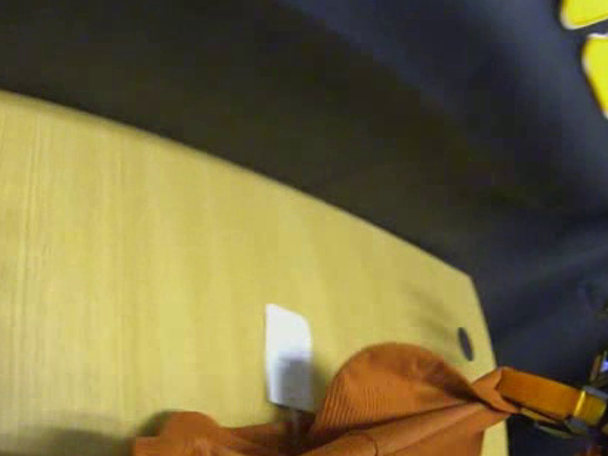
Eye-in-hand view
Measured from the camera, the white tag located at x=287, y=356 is 34 cm away.
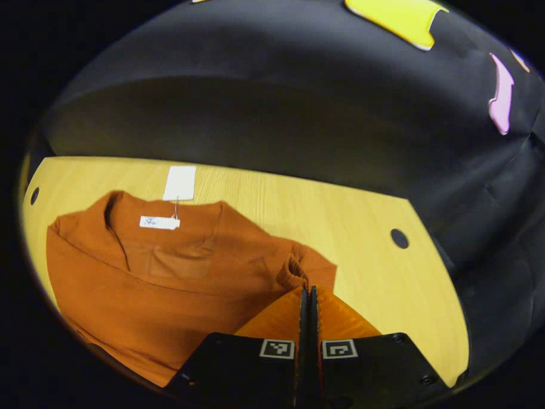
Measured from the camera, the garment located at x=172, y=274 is 18 cm away.
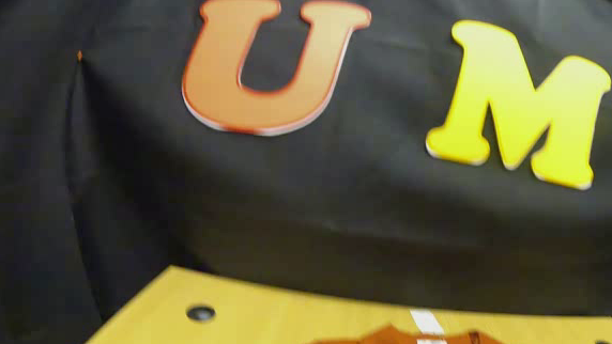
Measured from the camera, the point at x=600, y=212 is 53 cm away.
